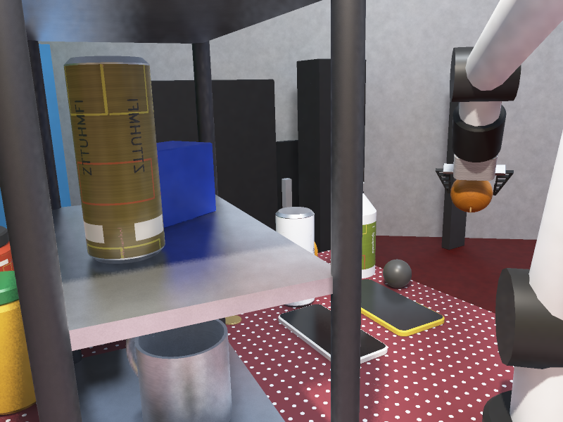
Prompt: What's the camera depth reading for the spot at (34, 406) in cm?
Response: It's roughly 47 cm from the lens.

Prompt: What's the range from the camera to the ball at (397, 273) in cm?
Response: The ball at (397, 273) sits about 71 cm away.

Prompt: Range to the can at (116, 157) in cm?
Response: Its depth is about 31 cm.

Prompt: Check whether the distance from the camera to the mug at (184, 376) is below 20 cm. Write 1 for yes and 0 for no.
Response: 0

Prompt: ok so the phone at (396, 310) and the spot at (233, 260), which one is further away from the camera in this shot
Response: It would be the phone at (396, 310).

Prompt: depth of the spot at (269, 118)
Measure in cm.
Response: It's 209 cm away.

Prompt: checking depth order, the spot at (85, 136) or the spot at (39, 226) nearer the camera?
Response: I'd say the spot at (39, 226).

